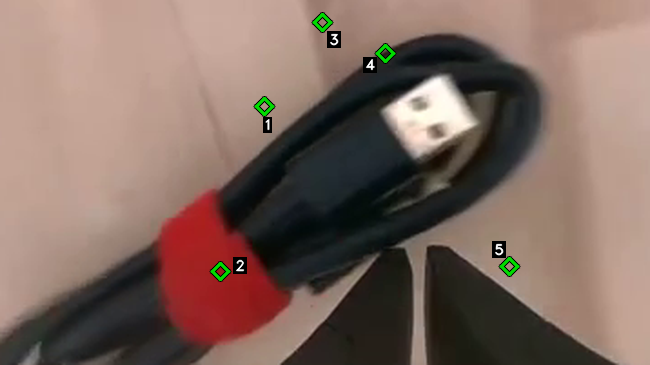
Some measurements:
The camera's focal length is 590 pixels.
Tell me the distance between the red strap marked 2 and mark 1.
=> about 3.9cm
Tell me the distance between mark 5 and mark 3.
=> about 6.7cm
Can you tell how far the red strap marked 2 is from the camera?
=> about 11.3cm
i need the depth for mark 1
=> about 13.1cm
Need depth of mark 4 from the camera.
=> about 11.6cm
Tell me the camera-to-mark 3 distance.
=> about 12.6cm
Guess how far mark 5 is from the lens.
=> about 13.0cm
